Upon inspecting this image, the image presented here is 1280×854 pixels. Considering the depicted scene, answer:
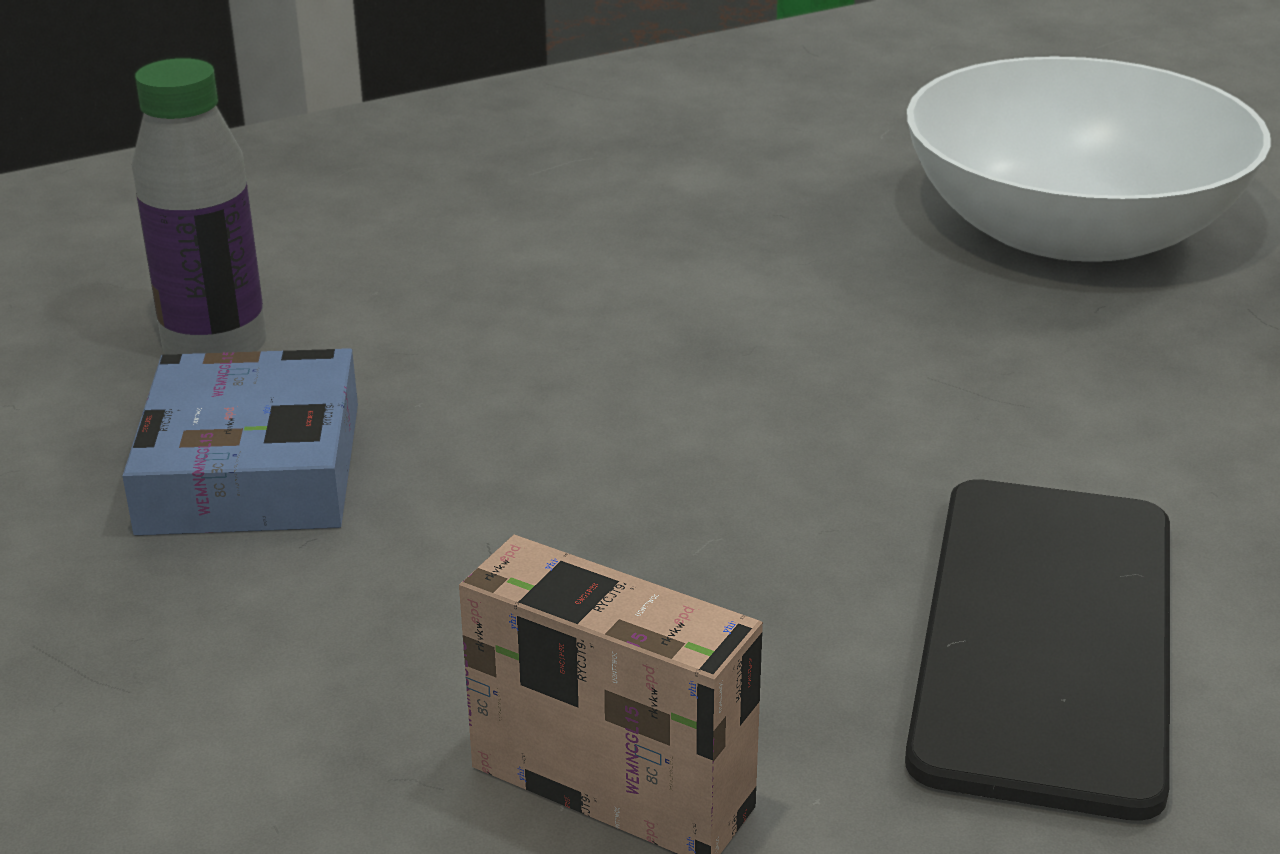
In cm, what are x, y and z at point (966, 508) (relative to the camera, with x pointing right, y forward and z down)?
(11.7, 65.9, 2.9)

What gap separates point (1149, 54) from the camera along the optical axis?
3.460 ft

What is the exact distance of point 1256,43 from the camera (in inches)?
42.06

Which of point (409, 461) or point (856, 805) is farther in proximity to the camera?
point (409, 461)

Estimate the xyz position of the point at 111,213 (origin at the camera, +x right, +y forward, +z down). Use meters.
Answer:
(-0.255, 0.886, -0.103)

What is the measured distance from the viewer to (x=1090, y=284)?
0.82m

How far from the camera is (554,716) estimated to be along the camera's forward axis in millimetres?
527

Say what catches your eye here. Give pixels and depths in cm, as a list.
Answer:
- box [243, 443]: 66.3 cm
- bottle [195, 214]: 72.6 cm

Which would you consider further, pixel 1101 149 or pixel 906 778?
pixel 1101 149

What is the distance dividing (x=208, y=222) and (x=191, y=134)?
36 mm

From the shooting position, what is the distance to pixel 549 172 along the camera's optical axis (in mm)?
923

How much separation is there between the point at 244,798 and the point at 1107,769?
10.13 inches

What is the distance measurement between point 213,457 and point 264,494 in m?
0.02

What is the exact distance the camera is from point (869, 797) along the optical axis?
54.8 centimetres

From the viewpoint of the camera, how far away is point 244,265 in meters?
0.75

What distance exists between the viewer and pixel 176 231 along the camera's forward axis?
0.73 metres

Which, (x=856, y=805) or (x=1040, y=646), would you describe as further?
(x=1040, y=646)

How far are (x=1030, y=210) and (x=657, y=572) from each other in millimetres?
261
